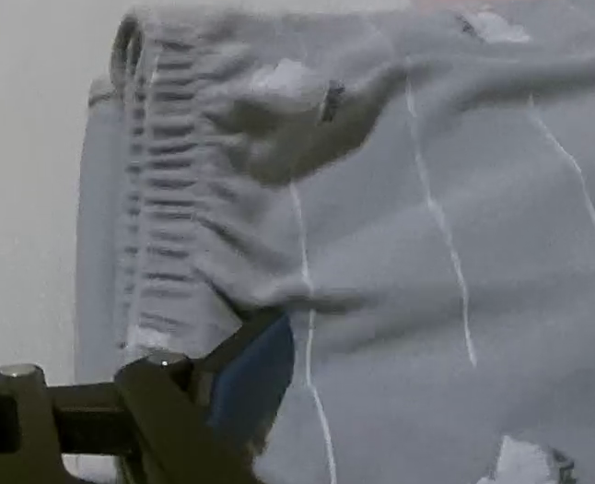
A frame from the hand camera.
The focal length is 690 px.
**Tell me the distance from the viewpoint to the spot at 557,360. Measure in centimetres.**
15.7 cm.

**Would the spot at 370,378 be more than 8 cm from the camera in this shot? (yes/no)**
Yes.

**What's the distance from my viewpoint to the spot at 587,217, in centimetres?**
18.1 cm.

